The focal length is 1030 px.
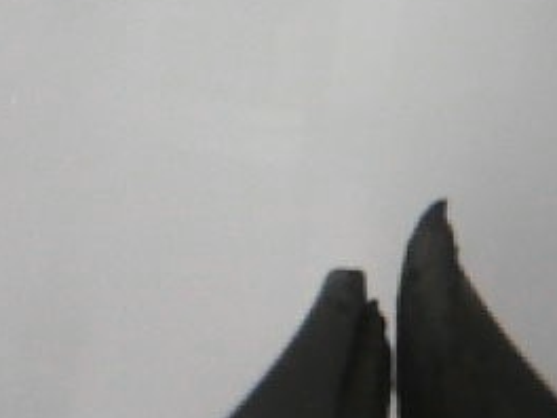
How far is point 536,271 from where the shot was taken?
1.146 feet

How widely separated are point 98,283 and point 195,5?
80 millimetres

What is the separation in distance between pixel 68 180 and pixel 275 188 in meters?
0.059

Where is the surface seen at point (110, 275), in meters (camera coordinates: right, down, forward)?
(-0.045, 0.018, 0.292)

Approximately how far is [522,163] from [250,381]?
0.114m

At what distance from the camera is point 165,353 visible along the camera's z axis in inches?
11.88

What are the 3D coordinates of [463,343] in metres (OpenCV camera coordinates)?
(0.018, 0.013, 0.099)

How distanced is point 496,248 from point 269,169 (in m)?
0.087

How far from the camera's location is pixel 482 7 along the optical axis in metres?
0.328

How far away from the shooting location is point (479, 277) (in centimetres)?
34.0

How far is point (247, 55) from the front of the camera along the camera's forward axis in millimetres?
298

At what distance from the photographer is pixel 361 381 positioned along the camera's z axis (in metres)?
0.101

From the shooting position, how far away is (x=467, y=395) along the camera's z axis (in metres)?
0.090

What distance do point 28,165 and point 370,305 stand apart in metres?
0.181

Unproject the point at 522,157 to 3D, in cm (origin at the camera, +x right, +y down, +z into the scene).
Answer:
(8.1, -1.7, 34.1)

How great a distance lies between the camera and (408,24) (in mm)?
318

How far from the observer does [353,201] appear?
12.50 inches

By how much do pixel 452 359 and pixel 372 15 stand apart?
22.8 cm
